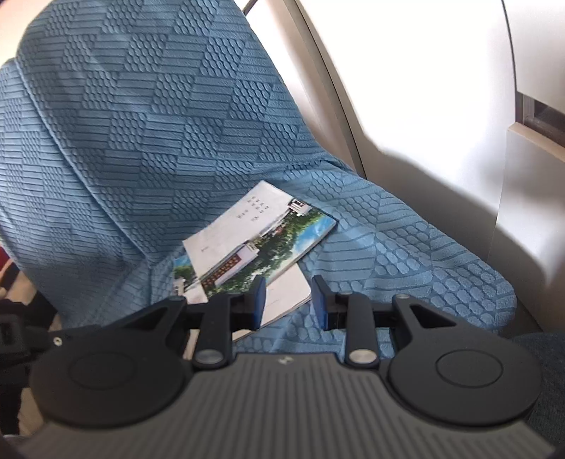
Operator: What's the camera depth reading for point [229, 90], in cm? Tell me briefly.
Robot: Measured from the camera, point [229, 90] is 30.5 cm away.
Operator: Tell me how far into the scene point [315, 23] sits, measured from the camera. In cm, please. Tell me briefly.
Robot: In camera coordinates, point [315, 23] has a depth of 29.4 cm.
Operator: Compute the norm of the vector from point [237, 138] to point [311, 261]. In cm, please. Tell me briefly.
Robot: distance from point [237, 138] to point [311, 261] is roughly 20.2 cm
